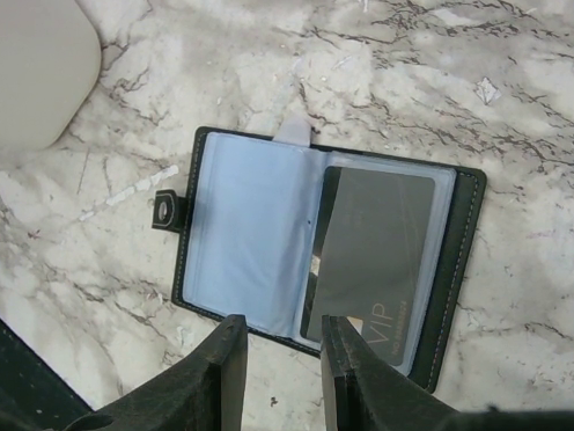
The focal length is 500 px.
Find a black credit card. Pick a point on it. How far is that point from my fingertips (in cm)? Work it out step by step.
Where the fingertips would meet: pixel (284, 325), depth ~ 14.9 cm
Black credit card: pixel (374, 210), depth ~ 22.9 cm
Forward = object depth - fingertip depth = 22.9 - 14.9 = 8.0 cm
Right of the fingertips ~ 3.7 cm
Down from the fingertips ~ -4.2 cm
Straight-line distance = sqrt(forward**2 + right**2 + down**2) = sqrt(8.0**2 + 3.7**2 + (-4.2)**2) = 9.8 cm
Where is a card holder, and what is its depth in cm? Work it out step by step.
Pixel: (326, 231)
Opposite edges: (155, 206), (460, 282)
Apparent size = sqrt((460 - 155)**2 + (282 - 206)**2) = 314 px
Physical size ~ 16.1 cm
Distance from the camera = focal length * physical size / apparent size = 500 * 16.1 / 314 = 25.6 cm
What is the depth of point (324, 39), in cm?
24.9
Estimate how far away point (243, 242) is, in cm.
26.2
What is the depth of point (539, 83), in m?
0.20
